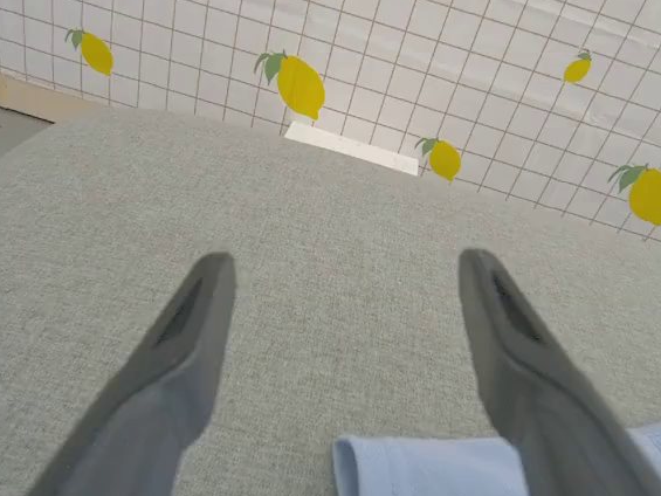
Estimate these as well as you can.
Input: What's the z-distance of the lemon-patterned panel at (394, 5) from the camera? Reply in plain English.
Output: Roughly 0.769 metres from the viewpoint.
Input: Camera distance of the spot at pixel (31, 345)? Reply in plain English.
Output: Roughly 0.222 metres.
Input: Depth to the spot at pixel (433, 110), please. Reply in plain English.
Output: Somewhere near 0.842 metres.
Input: Estimate how far from the lens the spot at pixel (410, 25) is. Reply in plain English.
Output: Maybe 0.781 metres.
Input: Quick sanity check: the spot at pixel (429, 97) more than 1 metre out from the camera? Answer yes or no.
Output: no
Input: What is the distance between the spot at pixel (429, 97) and the lemon-patterned panel at (394, 5), measured point to point? Reply in plain English.
Output: Approximately 0.138 metres.
Input: Tell me how far it is between the spot at pixel (433, 110) and the spot at pixel (31, 345). Reply in plain English.
Output: approx 0.715 metres
Input: What is the distance between the camera and the spot at pixel (454, 357)? Reply in plain English.
Output: Estimated at 0.263 metres.
